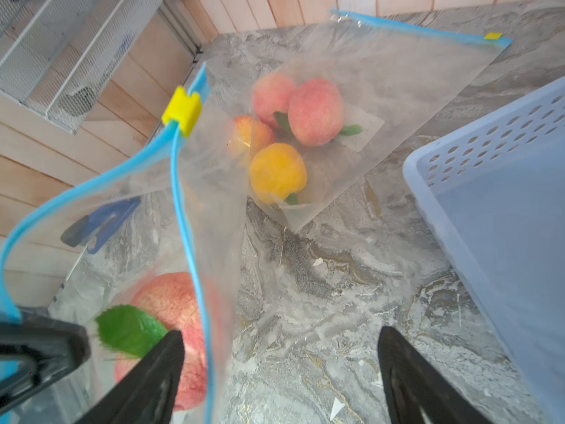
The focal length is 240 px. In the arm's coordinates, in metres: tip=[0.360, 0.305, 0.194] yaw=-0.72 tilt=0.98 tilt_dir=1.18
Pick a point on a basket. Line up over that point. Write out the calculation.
Basket: pixel (501, 176)
Going straight down, the gripper lands at: (355, 336)
Error right in the picture ≈ 0.158 m
Error up in the picture ≈ 0.133 m
Picture right, in the arm's axes = (cos(yaw), sin(yaw)) = (cos(-0.72), sin(-0.72)) = (0.752, -0.659)
Picture up, in the arm's axes = (-sin(yaw), cos(yaw)) = (0.659, 0.752)
Move = error right * picture right + error up * picture up = 0.158 * (0.752, -0.659) + 0.133 * (0.659, 0.752) = (0.206, -0.004) m
New position = tip + move = (0.360, 0.305) + (0.206, -0.004) = (0.566, 0.301) m
Length of the move = sqrt(0.206^2 + (-0.004)^2) = 0.206 m
Lined up before the move (within 0.02 m)? 0.206 >= 0.02, so no
